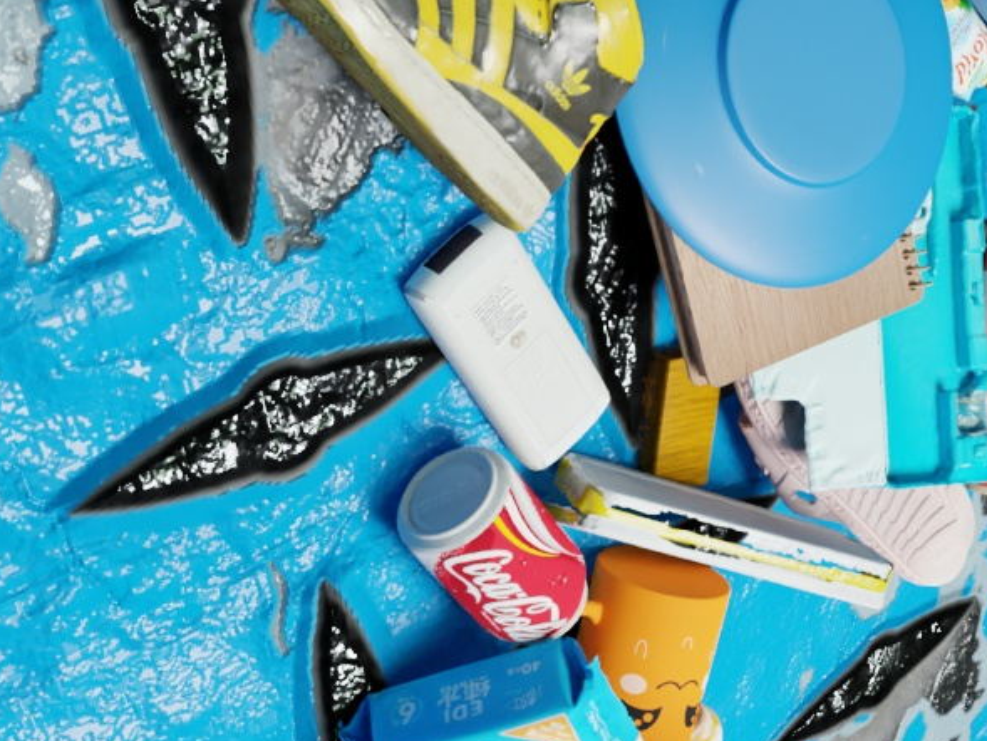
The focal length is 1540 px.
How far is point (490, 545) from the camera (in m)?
0.75
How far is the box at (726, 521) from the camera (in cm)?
85.6
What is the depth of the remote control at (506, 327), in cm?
76.9
